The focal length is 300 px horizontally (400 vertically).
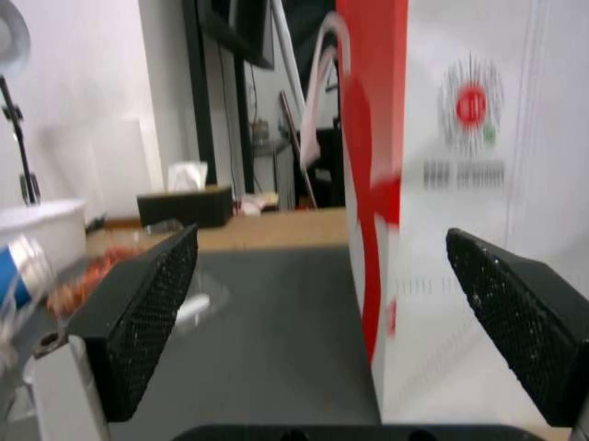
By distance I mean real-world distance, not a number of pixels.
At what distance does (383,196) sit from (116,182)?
2.906 feet

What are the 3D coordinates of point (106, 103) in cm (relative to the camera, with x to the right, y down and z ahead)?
(-55.9, -26.0, 86.9)

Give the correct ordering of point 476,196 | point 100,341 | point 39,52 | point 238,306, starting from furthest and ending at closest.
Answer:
point 39,52 → point 238,306 → point 476,196 → point 100,341

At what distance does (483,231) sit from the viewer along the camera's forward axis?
21.5 centimetres

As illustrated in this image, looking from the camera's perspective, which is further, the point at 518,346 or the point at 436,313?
the point at 436,313

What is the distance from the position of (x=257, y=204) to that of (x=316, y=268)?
2.891 ft

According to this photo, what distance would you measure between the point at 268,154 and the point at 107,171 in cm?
113.0

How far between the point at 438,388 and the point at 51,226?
0.709 meters

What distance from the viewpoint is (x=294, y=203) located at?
283.6 centimetres

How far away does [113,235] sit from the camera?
82.5 centimetres

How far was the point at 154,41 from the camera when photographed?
87.2 centimetres

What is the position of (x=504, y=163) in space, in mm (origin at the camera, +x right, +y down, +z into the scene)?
(147, -30, 207)

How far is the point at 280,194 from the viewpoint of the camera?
213.5cm

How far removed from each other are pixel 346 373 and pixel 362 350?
39mm

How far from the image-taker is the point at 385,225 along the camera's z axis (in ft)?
0.735

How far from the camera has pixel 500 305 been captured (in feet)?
0.299

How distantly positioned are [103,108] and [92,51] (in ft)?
0.388

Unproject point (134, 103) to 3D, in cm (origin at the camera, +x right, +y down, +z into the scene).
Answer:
(-47.3, -25.6, 86.1)

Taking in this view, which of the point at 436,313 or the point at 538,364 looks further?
the point at 436,313

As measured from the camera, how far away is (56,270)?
0.615 metres

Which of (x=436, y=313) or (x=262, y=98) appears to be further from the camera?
(x=262, y=98)

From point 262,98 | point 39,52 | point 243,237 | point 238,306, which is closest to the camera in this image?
point 238,306

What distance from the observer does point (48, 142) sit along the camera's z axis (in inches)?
35.94
